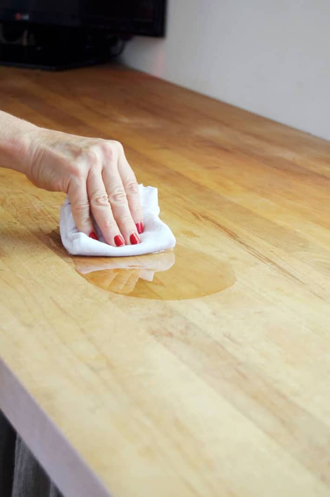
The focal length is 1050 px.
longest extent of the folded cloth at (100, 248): 10.5 centimetres.
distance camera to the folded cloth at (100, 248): 100.7 centimetres.
